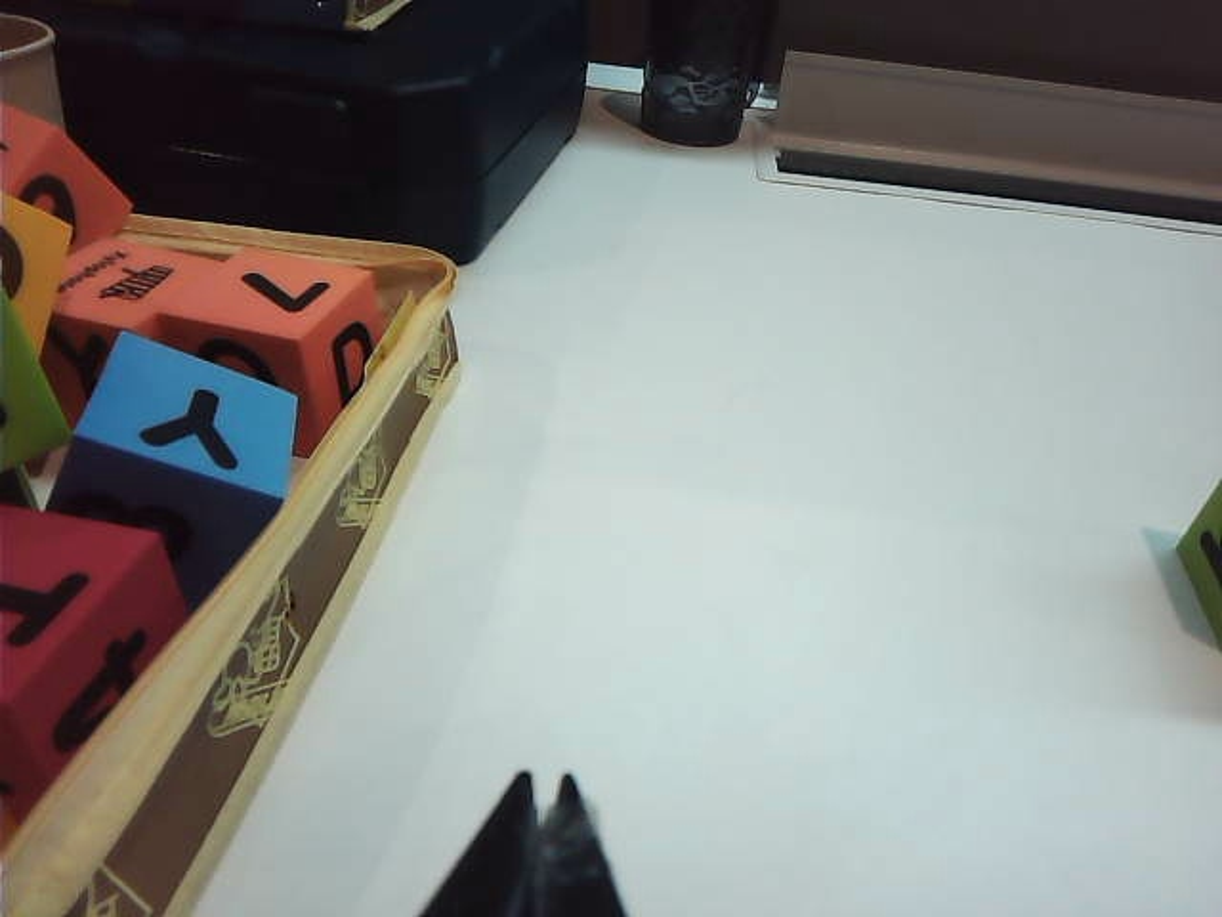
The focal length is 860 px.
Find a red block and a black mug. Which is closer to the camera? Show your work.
Red block: pixel (90, 600), depth ≈ 18.8 cm
Black mug: pixel (707, 42), depth ≈ 58.1 cm
Comparison: 18.8 < 58.1
Answer: red block
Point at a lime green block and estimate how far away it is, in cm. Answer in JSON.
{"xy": [31, 419], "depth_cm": 21.6}
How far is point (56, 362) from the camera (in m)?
0.289
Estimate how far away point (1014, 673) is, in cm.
26.6
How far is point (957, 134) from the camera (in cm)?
64.5
